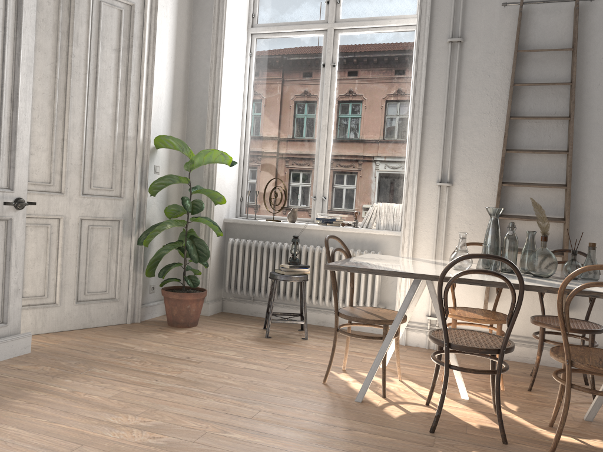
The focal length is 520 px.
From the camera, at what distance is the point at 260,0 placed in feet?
17.5

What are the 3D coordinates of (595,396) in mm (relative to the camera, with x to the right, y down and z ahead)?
(1812, 1025, 3224)

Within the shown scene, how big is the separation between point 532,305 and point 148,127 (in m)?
3.46

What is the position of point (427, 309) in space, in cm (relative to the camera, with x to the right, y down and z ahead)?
(104, 66, 433)

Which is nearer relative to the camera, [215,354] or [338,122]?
[215,354]

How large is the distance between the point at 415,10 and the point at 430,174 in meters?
1.66

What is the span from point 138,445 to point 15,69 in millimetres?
2448

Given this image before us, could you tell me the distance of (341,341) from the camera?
172 inches

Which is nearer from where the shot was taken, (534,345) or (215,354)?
(215,354)

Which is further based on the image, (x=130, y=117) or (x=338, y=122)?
(x=338, y=122)

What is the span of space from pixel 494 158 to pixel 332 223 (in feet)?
5.00

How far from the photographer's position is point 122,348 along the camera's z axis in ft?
12.2

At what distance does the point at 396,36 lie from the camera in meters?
4.89

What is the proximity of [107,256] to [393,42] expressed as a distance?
3.22 meters

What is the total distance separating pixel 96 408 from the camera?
2632 millimetres

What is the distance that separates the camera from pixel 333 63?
508 cm

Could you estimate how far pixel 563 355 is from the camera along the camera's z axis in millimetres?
2535

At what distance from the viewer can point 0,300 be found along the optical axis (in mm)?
3309

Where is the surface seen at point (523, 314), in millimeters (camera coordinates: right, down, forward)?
(1737, 657, 4081)

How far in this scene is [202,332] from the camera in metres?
4.35

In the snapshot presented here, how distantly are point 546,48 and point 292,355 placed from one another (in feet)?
9.93

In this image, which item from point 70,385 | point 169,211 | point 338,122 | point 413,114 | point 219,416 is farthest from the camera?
point 338,122

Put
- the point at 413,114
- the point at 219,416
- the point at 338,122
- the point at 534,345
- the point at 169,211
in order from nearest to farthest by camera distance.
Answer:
1. the point at 219,416
2. the point at 534,345
3. the point at 413,114
4. the point at 169,211
5. the point at 338,122
